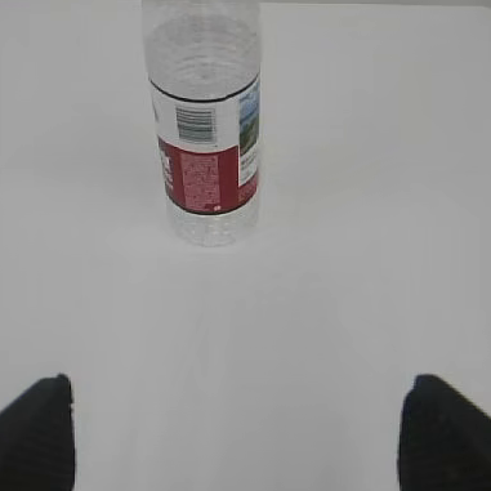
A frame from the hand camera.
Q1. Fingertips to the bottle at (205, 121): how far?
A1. 24.6 centimeters

